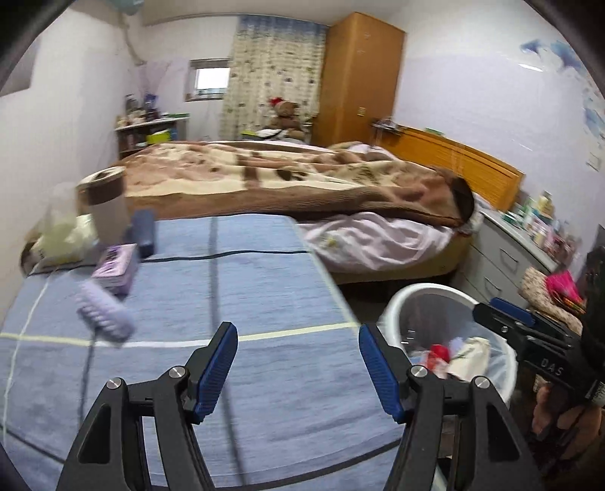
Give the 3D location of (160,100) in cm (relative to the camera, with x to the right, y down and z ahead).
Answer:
(-153.3, -180.6, 171.0)

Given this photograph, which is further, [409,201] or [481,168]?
[481,168]

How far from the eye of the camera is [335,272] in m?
0.630

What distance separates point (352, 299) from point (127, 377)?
3.041 ft

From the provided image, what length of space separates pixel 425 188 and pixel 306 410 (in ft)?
3.051

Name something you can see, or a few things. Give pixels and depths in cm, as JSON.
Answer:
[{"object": "blue cloth", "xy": [242, 302], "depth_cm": 27.3}, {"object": "hairbrush", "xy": [106, 316], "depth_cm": 18.4}, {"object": "purple box", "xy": [114, 266], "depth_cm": 23.4}]

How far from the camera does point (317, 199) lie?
60.5 centimetres

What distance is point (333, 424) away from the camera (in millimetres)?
170

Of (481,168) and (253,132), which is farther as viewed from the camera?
(253,132)

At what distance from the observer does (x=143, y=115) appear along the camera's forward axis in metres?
1.605

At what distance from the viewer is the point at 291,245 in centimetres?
38.9

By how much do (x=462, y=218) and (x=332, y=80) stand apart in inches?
74.28

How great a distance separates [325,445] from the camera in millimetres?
152

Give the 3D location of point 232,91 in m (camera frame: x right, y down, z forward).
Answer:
(-0.711, -1.826, 1.873)

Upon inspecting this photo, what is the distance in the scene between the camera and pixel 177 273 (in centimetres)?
29.5

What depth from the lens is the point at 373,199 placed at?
690 millimetres

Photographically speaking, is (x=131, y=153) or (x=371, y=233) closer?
(x=371, y=233)

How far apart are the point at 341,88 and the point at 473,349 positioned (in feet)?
6.998
